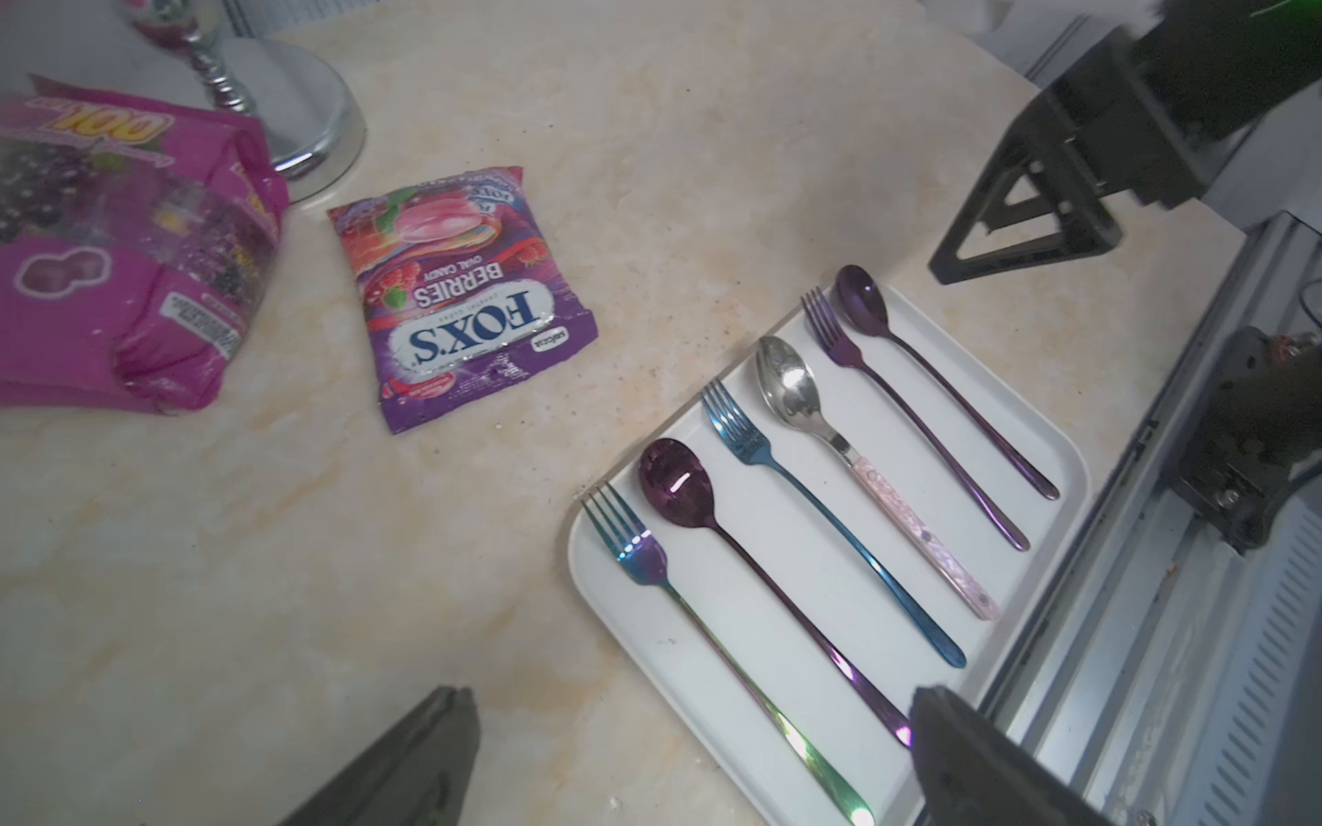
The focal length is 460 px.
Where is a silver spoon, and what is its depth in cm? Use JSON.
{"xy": [787, 383], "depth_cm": 29.4}
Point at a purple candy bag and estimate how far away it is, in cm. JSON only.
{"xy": [475, 314], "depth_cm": 27.0}
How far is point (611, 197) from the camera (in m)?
0.355
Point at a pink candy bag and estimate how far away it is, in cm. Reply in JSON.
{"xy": [144, 196], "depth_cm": 22.5}
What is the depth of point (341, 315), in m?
0.284
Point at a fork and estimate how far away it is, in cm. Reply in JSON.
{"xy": [837, 345], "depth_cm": 32.7}
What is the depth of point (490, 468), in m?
0.261
